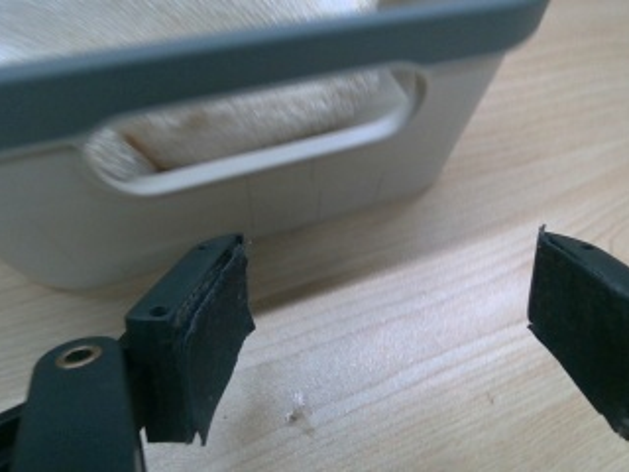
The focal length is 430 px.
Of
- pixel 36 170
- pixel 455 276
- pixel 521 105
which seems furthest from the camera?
pixel 521 105

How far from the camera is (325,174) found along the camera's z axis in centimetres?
13.4

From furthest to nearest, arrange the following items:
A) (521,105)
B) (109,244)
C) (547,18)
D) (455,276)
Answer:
(547,18) > (521,105) > (455,276) > (109,244)

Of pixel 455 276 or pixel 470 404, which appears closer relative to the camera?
pixel 470 404

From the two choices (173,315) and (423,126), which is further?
(423,126)

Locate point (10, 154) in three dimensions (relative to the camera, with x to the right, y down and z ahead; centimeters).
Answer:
(-5.8, -1.6, 8.6)

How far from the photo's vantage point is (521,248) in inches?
6.68

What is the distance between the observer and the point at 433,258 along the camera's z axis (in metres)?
0.166

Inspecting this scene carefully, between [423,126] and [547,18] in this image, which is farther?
[547,18]

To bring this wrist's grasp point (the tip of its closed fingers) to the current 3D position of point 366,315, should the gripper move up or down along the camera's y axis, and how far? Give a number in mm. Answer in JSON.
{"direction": "down", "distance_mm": 21}

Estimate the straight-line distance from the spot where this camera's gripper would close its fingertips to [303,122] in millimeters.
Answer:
47

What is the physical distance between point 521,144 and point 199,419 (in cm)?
19.4

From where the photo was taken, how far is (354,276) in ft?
0.526

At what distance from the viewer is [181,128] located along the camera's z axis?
11.2cm

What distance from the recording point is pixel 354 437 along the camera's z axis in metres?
0.130

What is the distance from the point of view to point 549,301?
89 millimetres

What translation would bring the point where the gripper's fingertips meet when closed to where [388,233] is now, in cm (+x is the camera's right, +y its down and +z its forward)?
(1.2, -0.9, 5.9)

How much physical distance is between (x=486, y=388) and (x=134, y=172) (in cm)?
12.6

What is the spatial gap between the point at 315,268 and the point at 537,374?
8.7cm

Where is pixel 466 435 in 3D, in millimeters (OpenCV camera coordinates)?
(48, 63, 131)

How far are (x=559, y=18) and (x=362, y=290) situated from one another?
0.248m

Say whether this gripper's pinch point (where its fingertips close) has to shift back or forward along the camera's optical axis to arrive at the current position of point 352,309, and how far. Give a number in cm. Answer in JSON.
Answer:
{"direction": "forward", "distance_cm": 4.1}

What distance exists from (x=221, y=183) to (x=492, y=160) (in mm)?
136

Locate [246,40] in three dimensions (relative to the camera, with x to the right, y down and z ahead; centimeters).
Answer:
(-1.3, -3.9, 8.6)

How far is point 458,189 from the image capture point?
18.6cm

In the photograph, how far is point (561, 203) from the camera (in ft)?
0.604
